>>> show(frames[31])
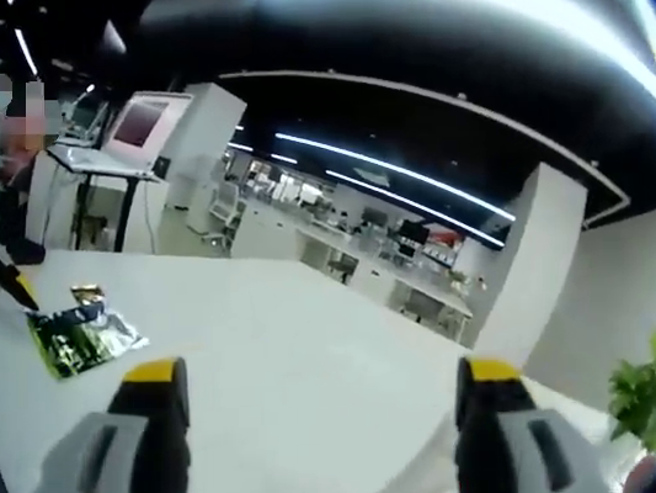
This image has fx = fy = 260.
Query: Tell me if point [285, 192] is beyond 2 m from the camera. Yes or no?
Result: Yes
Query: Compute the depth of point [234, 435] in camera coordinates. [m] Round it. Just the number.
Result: 0.2
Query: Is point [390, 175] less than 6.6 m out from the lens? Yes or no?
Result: Yes
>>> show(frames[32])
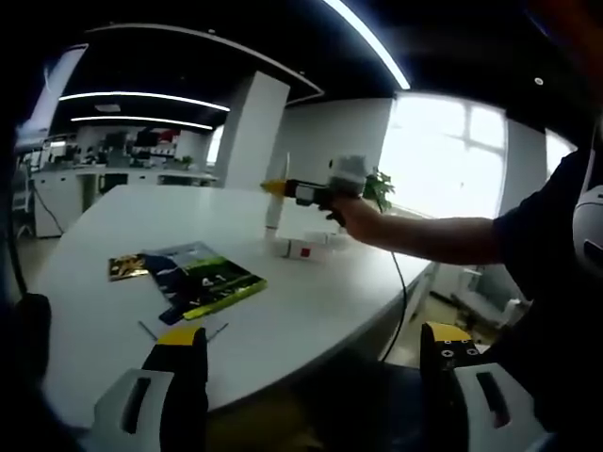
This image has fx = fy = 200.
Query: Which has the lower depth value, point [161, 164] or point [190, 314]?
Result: point [190, 314]
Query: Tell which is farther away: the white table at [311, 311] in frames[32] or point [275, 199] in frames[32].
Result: point [275, 199] in frames[32]
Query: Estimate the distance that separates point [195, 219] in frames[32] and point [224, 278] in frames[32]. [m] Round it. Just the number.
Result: 0.3
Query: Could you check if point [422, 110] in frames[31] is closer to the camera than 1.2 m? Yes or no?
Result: No
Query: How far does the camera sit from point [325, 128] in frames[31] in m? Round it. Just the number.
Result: 4.5
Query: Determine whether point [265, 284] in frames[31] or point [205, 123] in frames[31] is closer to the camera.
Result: point [265, 284] in frames[31]
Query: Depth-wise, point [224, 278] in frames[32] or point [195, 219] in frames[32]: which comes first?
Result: point [224, 278] in frames[32]
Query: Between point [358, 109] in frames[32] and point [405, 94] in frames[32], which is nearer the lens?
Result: point [405, 94] in frames[32]
